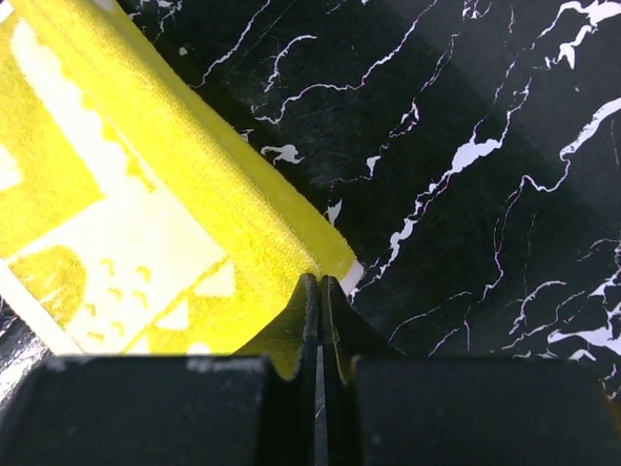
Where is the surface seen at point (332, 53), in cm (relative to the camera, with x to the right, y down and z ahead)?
(1.2, -9.7, 22.1)

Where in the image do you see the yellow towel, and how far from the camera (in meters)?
(121, 185), 0.237 meters

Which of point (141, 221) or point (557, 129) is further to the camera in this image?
point (141, 221)

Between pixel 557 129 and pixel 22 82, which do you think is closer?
pixel 557 129

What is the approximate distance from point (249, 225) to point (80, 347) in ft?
0.53

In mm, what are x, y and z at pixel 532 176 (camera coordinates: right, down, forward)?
(118, -30, 214)

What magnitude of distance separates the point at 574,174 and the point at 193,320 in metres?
0.22

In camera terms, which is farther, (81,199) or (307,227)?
(81,199)

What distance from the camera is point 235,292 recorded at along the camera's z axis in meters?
0.23

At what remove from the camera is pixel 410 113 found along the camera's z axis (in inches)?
8.62

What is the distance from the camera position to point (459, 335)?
22.6cm

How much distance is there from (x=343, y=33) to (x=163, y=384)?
8.80 inches

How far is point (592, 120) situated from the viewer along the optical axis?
208 millimetres

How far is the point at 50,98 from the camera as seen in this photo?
23.7 cm

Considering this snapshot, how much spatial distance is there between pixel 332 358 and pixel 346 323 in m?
0.02

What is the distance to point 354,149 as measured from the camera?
0.735 feet

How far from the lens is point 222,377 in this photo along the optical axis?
3.4 cm

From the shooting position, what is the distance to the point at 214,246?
23.3 cm
